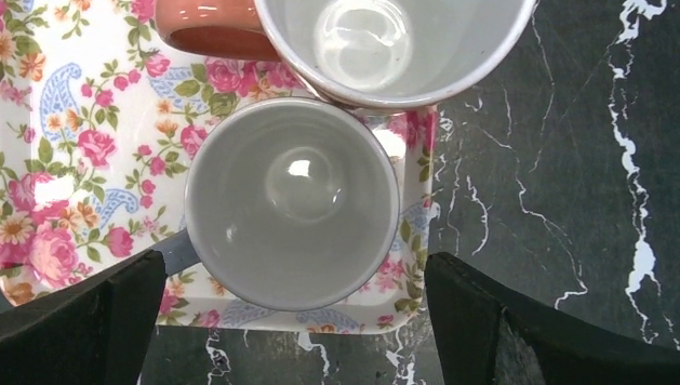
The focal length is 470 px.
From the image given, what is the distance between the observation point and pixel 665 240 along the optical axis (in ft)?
0.805

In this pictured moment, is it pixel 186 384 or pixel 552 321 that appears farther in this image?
pixel 186 384

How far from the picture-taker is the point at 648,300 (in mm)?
248

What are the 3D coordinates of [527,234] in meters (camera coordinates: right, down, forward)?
(0.095, 0.022, 0.244)

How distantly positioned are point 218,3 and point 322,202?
4.42 inches

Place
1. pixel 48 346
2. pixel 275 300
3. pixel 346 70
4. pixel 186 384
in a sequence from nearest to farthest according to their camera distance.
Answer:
pixel 48 346 < pixel 275 300 < pixel 346 70 < pixel 186 384

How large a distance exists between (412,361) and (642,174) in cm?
15.1

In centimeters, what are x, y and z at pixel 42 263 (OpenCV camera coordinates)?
(-15.7, 3.7, 23.7)

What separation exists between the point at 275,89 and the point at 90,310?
0.516 ft

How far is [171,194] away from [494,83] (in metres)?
0.172

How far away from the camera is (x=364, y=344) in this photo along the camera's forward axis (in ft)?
0.808

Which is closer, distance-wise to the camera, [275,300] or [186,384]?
[275,300]

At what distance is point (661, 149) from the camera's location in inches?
9.53

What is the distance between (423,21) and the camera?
0.214m

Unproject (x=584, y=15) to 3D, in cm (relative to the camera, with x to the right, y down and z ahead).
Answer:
(11.9, -8.7, 23.7)

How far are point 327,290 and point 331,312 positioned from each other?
8.7 centimetres

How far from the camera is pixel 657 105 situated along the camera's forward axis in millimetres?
241

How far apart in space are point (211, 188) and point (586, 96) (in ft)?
0.627

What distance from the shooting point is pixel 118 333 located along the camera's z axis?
0.363ft

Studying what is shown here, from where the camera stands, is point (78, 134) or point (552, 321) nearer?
point (552, 321)

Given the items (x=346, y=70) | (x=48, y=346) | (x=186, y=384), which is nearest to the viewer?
(x=48, y=346)

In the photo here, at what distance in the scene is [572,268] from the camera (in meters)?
0.246

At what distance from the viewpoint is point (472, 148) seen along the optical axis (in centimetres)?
24.0
